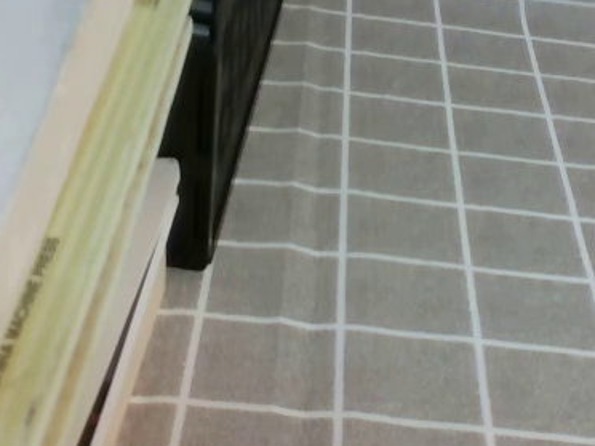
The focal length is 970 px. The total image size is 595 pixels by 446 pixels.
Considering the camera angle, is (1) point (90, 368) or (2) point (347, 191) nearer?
(1) point (90, 368)

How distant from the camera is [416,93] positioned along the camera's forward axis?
0.47 meters

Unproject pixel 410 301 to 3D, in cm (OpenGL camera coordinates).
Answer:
(4.1, -2.9, -35.0)

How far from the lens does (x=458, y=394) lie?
0.32m

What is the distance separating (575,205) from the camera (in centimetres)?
40.8

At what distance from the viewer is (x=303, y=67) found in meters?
0.47

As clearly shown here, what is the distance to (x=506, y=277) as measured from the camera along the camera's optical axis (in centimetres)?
36.7

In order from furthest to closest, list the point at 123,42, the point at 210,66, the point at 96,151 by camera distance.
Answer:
the point at 210,66
the point at 123,42
the point at 96,151

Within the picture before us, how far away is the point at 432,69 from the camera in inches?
19.16

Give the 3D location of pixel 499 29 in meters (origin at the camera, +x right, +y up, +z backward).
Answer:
(0.110, 0.105, -0.528)

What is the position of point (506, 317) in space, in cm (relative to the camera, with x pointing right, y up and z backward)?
(7.6, -3.4, -35.0)

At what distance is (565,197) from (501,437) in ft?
0.47

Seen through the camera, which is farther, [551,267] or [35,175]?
[551,267]

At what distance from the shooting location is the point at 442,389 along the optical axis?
31.9cm

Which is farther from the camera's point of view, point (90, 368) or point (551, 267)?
point (551, 267)

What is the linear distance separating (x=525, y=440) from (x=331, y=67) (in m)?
0.23

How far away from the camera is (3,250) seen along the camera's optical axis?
0.475 feet

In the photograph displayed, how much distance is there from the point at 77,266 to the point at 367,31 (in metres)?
0.36

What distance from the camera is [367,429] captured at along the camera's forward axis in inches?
11.91

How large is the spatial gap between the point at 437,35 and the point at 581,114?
91mm

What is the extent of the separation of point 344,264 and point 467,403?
76mm

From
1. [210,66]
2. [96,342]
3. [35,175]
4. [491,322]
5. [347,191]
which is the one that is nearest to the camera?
[35,175]

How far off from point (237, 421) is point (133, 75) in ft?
0.40
